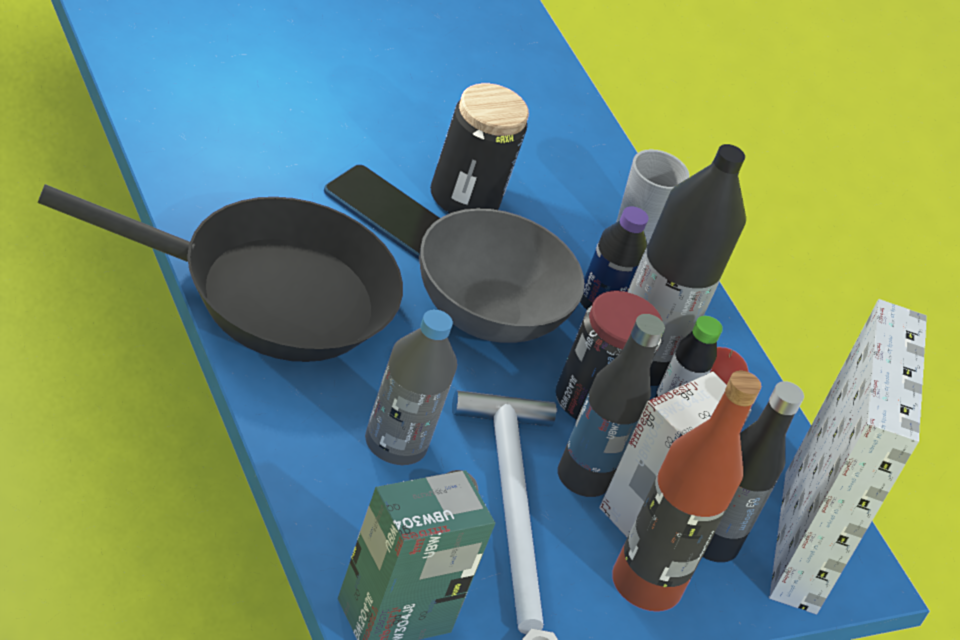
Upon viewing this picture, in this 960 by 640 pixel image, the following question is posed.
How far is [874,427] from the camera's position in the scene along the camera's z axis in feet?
6.635

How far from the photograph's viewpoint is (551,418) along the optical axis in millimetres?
2283

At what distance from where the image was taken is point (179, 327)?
3123 mm

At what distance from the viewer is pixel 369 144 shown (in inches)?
101.19

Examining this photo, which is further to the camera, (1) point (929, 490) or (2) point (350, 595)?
(1) point (929, 490)

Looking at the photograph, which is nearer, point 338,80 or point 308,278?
point 308,278

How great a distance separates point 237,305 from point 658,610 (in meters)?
0.567

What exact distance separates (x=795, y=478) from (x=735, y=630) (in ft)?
0.675

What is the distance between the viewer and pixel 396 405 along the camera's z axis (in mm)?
2148

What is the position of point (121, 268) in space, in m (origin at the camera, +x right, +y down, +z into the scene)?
(-0.541, -0.078, 3.181)

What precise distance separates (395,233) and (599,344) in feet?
1.096

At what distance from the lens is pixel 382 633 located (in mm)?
2004

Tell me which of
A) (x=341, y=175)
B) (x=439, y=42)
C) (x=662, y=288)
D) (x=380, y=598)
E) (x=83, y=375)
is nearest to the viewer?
(x=380, y=598)

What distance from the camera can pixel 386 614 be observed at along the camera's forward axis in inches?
78.05

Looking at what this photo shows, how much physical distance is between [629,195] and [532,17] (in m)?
0.448

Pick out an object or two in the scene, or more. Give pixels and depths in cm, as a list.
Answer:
- bottle (616,256): 239.2 cm

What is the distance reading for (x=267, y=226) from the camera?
238.9 centimetres

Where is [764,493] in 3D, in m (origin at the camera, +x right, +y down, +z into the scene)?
(0.290, 0.177, 2.151)
